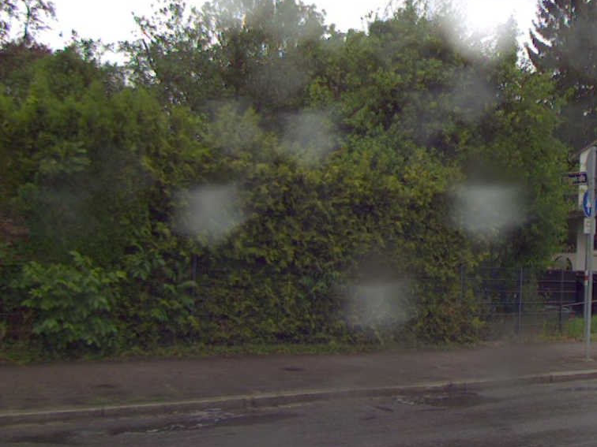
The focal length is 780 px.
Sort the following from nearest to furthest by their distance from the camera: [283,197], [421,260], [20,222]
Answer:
[20,222]
[283,197]
[421,260]

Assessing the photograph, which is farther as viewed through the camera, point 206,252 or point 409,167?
point 409,167

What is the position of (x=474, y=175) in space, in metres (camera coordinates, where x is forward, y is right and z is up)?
(13.93, 3.21, 0.84)

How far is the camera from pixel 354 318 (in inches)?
473

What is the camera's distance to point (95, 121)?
32.6 feet

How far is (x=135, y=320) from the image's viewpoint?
10.5m

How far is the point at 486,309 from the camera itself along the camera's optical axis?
51.0 ft

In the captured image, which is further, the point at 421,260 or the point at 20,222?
the point at 421,260

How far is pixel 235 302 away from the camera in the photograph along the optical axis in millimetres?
11122

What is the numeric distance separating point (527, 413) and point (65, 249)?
928 cm

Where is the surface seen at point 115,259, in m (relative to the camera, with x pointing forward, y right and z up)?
(10.38, -2.37, -0.46)

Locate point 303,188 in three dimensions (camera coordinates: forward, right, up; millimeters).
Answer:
(11497, 87, 486)

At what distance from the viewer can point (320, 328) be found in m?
11.7

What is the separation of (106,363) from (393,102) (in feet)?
27.7

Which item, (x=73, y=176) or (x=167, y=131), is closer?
(x=73, y=176)

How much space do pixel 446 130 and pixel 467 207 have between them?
2.60 meters

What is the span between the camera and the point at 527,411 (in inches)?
583

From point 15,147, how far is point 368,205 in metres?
5.22

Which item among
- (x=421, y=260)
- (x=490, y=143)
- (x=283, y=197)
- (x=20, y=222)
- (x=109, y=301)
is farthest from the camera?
(x=490, y=143)

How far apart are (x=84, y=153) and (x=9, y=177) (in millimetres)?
902

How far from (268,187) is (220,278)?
1.45m

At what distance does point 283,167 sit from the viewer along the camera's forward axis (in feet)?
37.1

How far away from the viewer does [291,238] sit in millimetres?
11507
